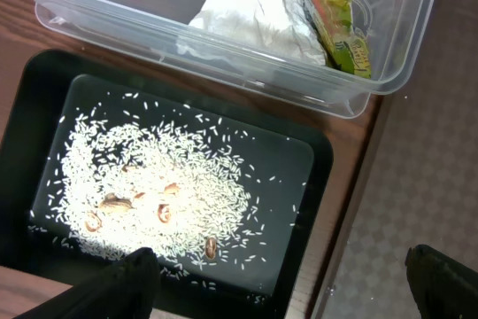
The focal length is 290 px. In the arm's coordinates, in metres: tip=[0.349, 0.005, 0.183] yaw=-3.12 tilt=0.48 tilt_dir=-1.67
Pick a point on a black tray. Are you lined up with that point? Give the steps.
Black tray: at (63, 80)
Spot straight below the gripper: (267, 197)
Error right in the image ≈ -0.196 m
Error up in the image ≈ 0.111 m
Image right, in the arm's axes = (cos(yaw), sin(yaw)) = (cos(-3.12), sin(-3.12)) = (-1.000, -0.022)
Image up, in the arm's axes = (-sin(yaw), cos(yaw)) = (0.022, -1.000)
Move = error right × image right + error up × image up = -0.196 × (-1.000, -0.022) + 0.111 × (0.022, -1.000) = (0.198, -0.107) m
Goal = tip + move = (0.349, 0.005) + (0.198, -0.107) = (0.547, -0.102) m
Length of the move = √(0.198² + (-0.107)²) = 0.225 m
Lined up (within 0.02 m)? 0.225 ≥ 0.02, so no
